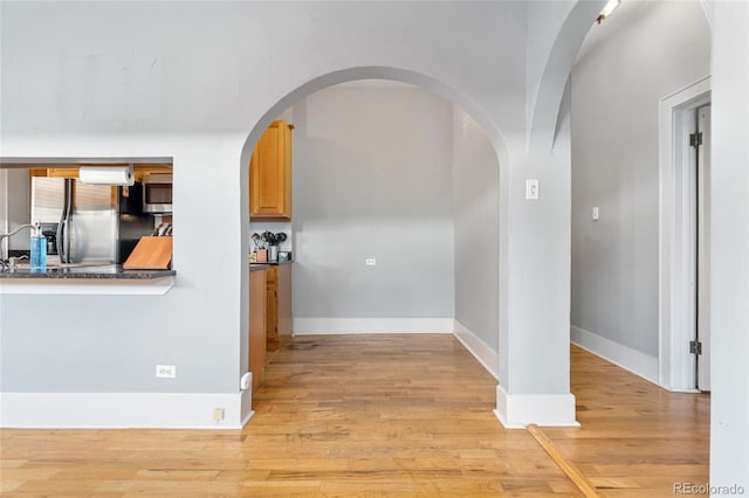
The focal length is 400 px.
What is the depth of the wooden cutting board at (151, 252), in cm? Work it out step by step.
Endpoints: (123, 263), (170, 262)
Actual span ≈ 31.6 cm
Span in pixels = √((170 − 123)² + (263 − 262)²) = 47 px
Distance = focal length × actual span / span in pixels = 400 × 31.6 / 47 = 268.9 cm
